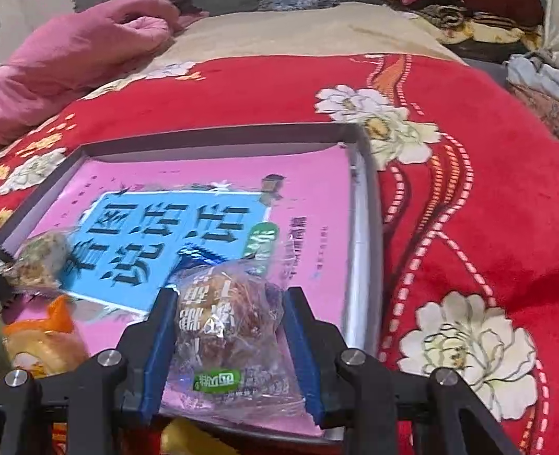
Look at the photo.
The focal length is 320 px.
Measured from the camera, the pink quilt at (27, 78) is 52.1 cm away.
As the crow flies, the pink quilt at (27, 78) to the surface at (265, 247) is 75.0 cm.
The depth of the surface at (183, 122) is 37.2 cm.
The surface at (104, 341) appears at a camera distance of 15.9 cm.
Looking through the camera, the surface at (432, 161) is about 23.9 cm away.
